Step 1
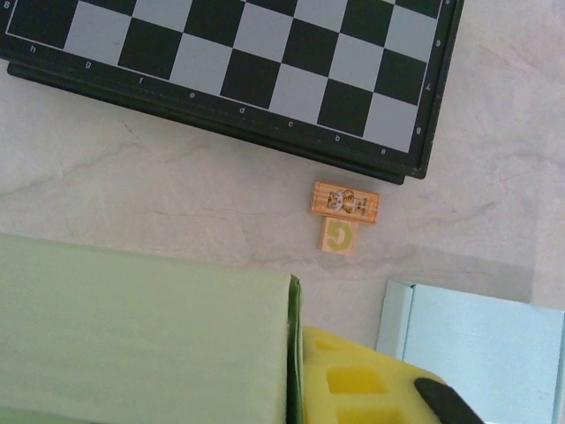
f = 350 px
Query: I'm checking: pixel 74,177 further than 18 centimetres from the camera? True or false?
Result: True
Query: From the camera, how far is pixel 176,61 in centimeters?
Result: About 26.6 centimetres
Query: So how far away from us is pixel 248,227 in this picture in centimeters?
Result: About 30.8 centimetres
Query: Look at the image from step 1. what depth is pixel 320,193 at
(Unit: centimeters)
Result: About 30.3 centimetres
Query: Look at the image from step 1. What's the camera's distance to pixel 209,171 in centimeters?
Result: About 30.6 centimetres
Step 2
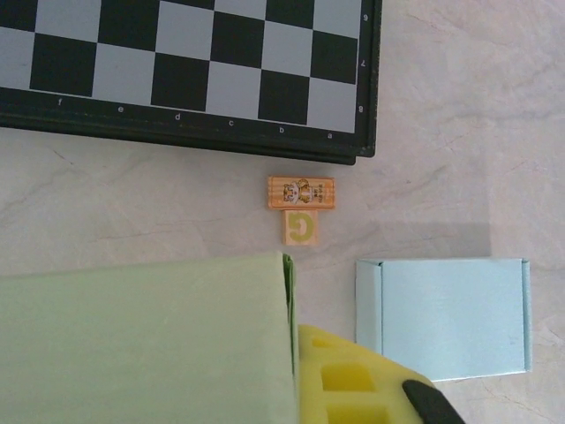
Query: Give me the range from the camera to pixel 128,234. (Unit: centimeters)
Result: About 28.4 centimetres
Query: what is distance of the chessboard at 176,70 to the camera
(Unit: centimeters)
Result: About 25.7 centimetres
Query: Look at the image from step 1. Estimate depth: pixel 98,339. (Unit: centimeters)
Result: About 6.8 centimetres
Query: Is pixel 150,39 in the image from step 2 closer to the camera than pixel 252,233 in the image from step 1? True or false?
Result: True
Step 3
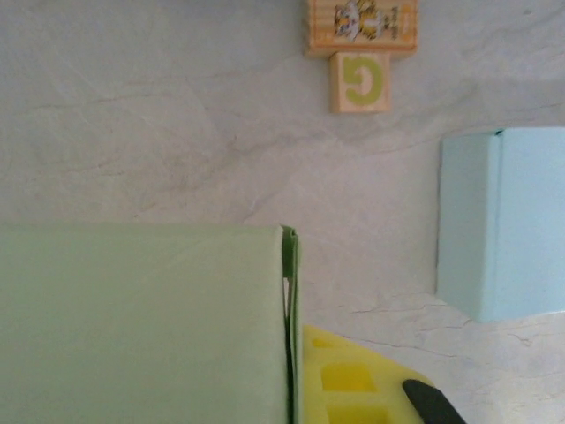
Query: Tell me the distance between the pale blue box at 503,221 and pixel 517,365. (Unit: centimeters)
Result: About 13.6 centimetres
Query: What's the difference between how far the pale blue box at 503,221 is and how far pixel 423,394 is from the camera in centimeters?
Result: About 11.9 centimetres
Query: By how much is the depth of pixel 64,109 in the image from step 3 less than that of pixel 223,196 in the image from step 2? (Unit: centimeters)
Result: 13.1 centimetres
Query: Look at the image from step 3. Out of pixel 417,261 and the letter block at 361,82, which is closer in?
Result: The letter block at 361,82
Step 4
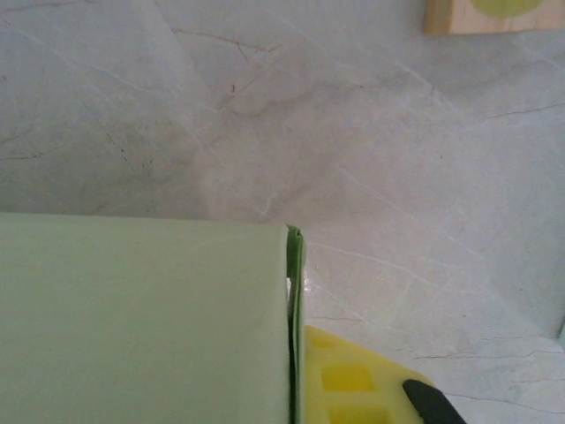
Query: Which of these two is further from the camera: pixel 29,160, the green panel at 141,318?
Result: Pixel 29,160
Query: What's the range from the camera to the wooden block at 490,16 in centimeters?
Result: About 8.2 centimetres
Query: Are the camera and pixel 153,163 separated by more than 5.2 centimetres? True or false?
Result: True
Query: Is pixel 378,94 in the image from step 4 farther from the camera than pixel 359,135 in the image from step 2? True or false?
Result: False
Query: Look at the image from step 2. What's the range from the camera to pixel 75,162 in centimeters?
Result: About 27.8 centimetres
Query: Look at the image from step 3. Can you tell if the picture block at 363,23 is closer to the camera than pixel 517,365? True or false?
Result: True
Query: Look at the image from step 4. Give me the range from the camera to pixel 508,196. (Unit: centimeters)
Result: About 11.6 centimetres
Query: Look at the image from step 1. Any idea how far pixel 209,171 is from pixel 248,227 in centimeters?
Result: About 6.0 centimetres
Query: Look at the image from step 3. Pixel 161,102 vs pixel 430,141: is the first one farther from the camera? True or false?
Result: False
